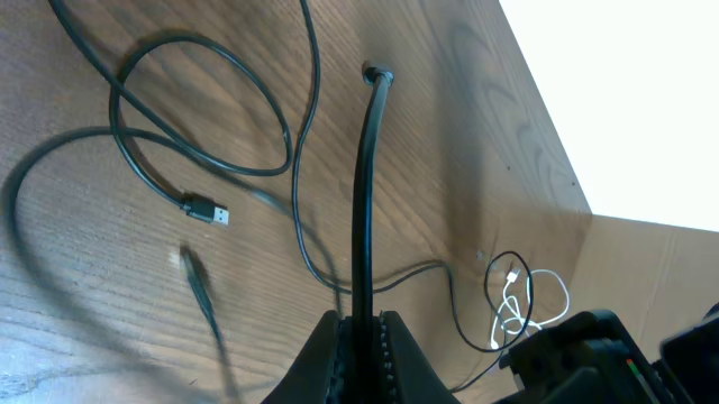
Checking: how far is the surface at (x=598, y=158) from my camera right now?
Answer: Estimated at 29.6 inches.
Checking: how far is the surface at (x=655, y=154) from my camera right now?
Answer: Estimated at 26.3 inches.
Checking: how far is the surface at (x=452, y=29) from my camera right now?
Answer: Estimated at 17.2 inches.
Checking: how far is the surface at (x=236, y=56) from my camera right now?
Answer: Estimated at 10.4 inches.
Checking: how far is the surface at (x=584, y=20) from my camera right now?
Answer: Estimated at 18.8 inches.
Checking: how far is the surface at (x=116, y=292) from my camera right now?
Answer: Estimated at 9.3 inches.
